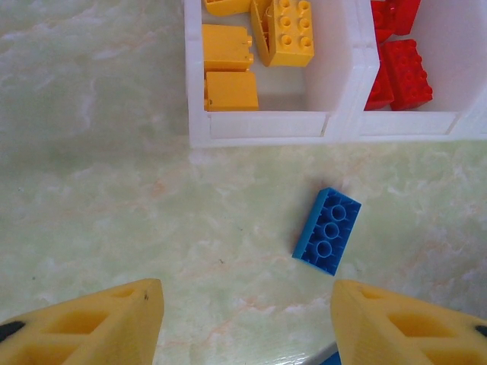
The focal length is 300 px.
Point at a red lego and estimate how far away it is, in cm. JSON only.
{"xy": [412, 90], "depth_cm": 27.5}
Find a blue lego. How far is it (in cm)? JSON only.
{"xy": [320, 247], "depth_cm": 24.3}
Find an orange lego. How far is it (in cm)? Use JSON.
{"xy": [227, 43], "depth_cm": 23.6}
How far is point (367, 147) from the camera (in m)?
0.286
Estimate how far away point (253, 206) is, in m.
0.255
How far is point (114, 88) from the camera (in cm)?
24.8
